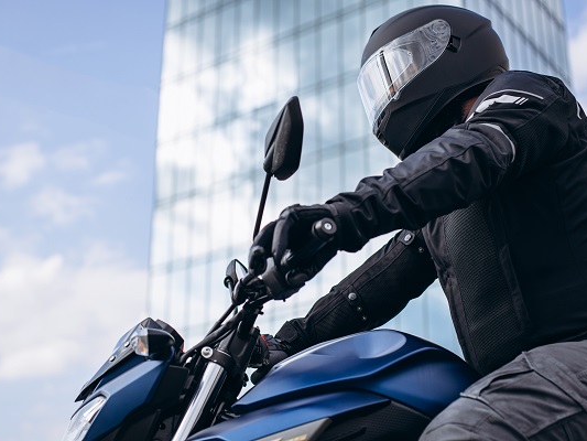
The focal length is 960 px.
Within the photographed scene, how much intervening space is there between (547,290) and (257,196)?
26.2m

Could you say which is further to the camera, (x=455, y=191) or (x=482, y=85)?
(x=482, y=85)

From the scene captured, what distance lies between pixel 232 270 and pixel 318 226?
0.70 m

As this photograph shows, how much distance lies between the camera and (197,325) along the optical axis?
96.1ft

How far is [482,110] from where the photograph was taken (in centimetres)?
266

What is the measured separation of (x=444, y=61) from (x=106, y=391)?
1.57 metres

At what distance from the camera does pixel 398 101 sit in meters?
3.29

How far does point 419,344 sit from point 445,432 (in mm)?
372

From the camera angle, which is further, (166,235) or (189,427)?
(166,235)

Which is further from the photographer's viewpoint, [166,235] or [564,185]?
[166,235]

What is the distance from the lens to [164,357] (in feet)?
8.61

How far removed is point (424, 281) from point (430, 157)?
1183 millimetres

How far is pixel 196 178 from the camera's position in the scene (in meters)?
31.1

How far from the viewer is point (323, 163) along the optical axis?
27.7 m

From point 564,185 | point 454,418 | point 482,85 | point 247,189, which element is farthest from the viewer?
point 247,189

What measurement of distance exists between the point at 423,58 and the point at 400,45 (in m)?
0.11

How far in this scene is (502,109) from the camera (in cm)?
263

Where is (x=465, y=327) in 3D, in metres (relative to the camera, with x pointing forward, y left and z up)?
(2.84, -0.50, -0.32)

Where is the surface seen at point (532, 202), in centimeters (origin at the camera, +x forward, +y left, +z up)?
(270, -67, 5)

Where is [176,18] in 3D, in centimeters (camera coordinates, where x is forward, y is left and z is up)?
(3504, 425, 736)

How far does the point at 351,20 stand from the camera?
1135 inches

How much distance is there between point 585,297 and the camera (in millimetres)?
2578

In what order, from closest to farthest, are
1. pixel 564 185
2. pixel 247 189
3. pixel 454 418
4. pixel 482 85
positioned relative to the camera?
pixel 454 418 < pixel 564 185 < pixel 482 85 < pixel 247 189
